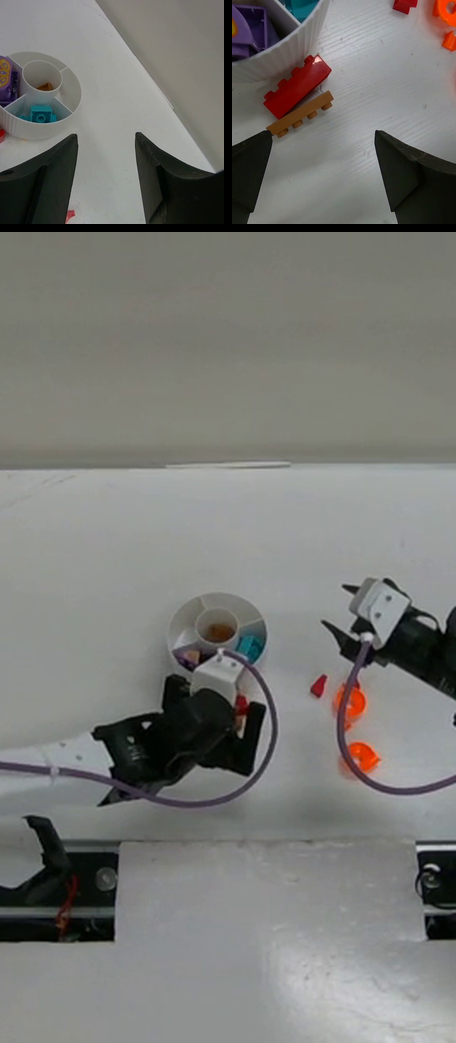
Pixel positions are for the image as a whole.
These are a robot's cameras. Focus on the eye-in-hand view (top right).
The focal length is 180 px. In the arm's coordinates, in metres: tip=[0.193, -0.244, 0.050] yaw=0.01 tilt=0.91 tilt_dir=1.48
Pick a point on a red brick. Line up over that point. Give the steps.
Red brick: pixel (297, 86)
Where the gripper would land: (318, 130)
Offset right in the image ≈ -0.020 m
Offset up in the image ≈ 0.040 m
Image right, in the arm's axes = (cos(yaw), sin(yaw)) = (cos(0.01), sin(0.01)) = (1.000, 0.010)
Image up, in the arm's axes = (-sin(yaw), cos(yaw)) = (-0.010, 1.000)
Move = offset right * image right + offset up * image up = -0.020 * (1.000, 0.010) + 0.040 * (-0.010, 1.000) = (-0.020, 0.040) m
Target = tip + move = (0.193, -0.244) + (-0.020, 0.040) = (0.173, -0.204) m
Distance to move = sqrt((-0.020)^2 + 0.040^2) = 0.045 m
Lined up to begin with (within 0.02 m)? 0.045 >= 0.02, so no
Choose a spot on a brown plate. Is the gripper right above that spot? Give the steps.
Brown plate: pixel (300, 114)
Where the gripper would land: (318, 130)
Offset right in the image ≈ -0.017 m
Offset up in the image ≈ 0.016 m
Image right, in the arm's axes = (cos(yaw), sin(yaw)) = (cos(0.01), sin(0.01)) = (1.000, 0.010)
Image up, in the arm's axes = (-sin(yaw), cos(yaw)) = (-0.010, 1.000)
Move = offset right * image right + offset up * image up = -0.017 * (1.000, 0.010) + 0.016 * (-0.010, 1.000) = (-0.017, 0.016) m
Target = tip + move = (0.193, -0.244) + (-0.017, 0.016) = (0.176, -0.228) m
Distance to move = sqrt((-0.017)^2 + 0.016^2) = 0.023 m
Lined up (within 0.02 m)? 0.023 >= 0.02, so no
